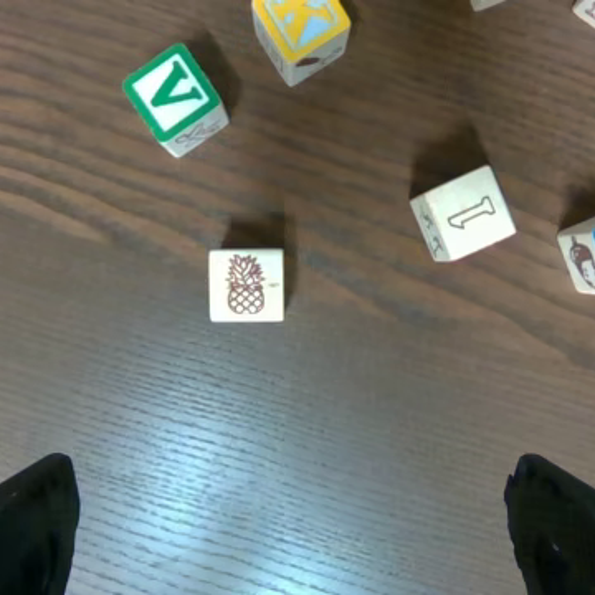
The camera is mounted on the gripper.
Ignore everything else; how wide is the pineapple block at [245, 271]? approx. 1.2 in
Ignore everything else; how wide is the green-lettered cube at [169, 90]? approx. 1.1 in
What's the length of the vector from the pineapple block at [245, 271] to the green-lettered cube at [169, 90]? approx. 3.1 in
